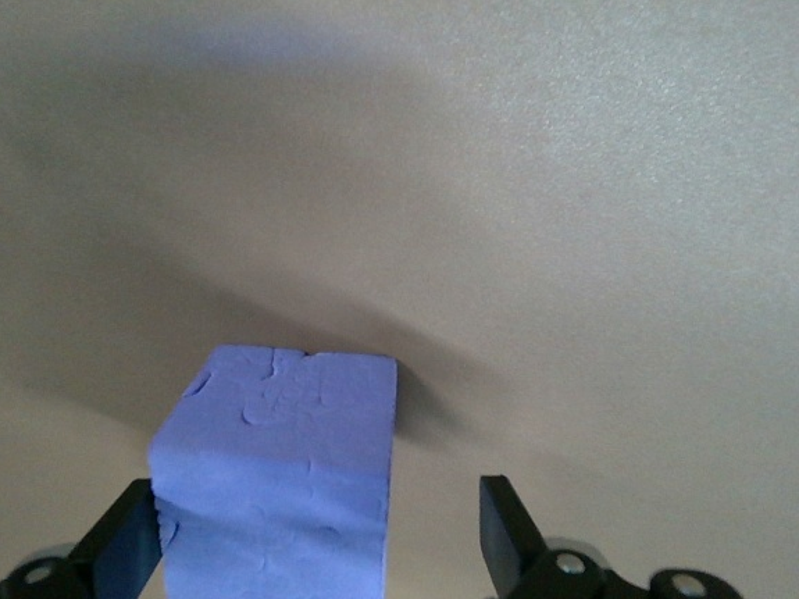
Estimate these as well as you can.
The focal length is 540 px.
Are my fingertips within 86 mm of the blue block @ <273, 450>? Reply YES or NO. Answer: YES
